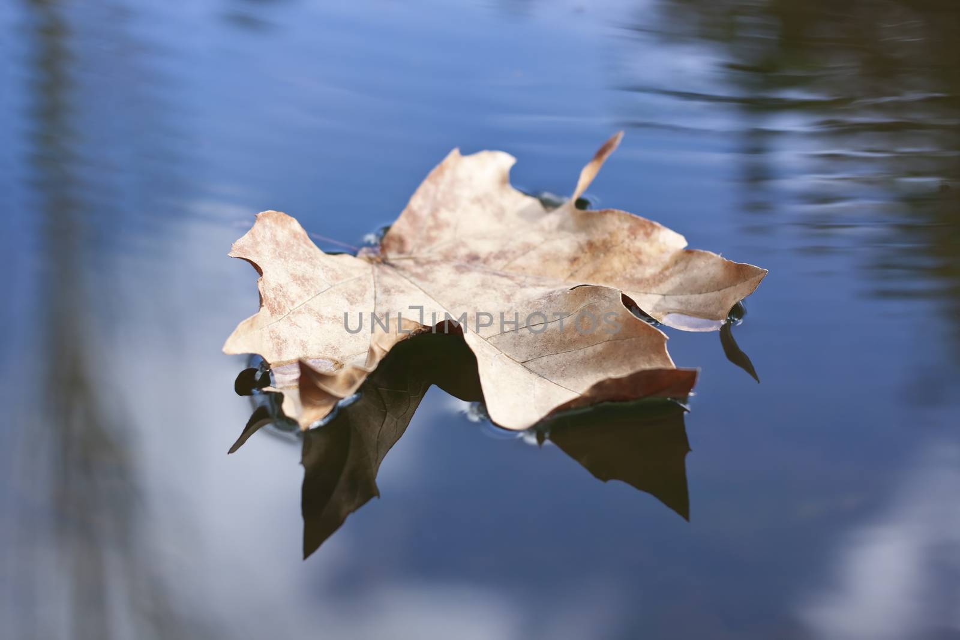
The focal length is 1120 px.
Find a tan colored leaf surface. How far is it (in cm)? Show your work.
Position in the image: (489, 280)
Endpoints: (262, 299), (753, 288)
Size in pixels = √((753 - 262)² + (299 - 288)²) = 491 px
Actual size ≈ 14.0 cm
Depth = focal length · actual size / size in pixels = 1120 · 14.0 / 491 = 31.9 cm
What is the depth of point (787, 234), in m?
0.357
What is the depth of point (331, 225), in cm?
36.4
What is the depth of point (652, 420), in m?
0.277
